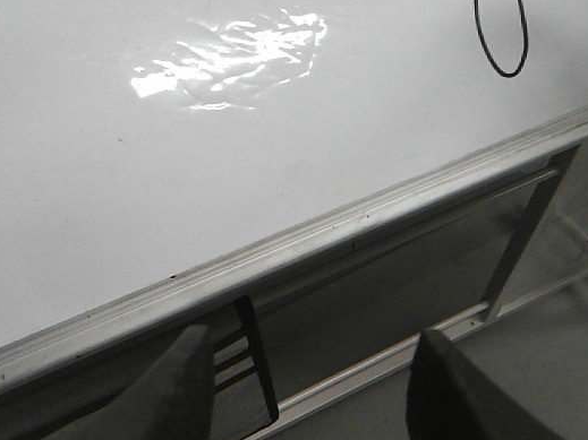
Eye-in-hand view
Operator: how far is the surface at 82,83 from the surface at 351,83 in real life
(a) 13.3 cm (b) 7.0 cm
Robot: a
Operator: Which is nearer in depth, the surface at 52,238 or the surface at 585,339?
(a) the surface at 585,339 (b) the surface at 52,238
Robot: b
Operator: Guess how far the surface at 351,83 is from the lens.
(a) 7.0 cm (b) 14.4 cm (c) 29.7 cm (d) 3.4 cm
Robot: c
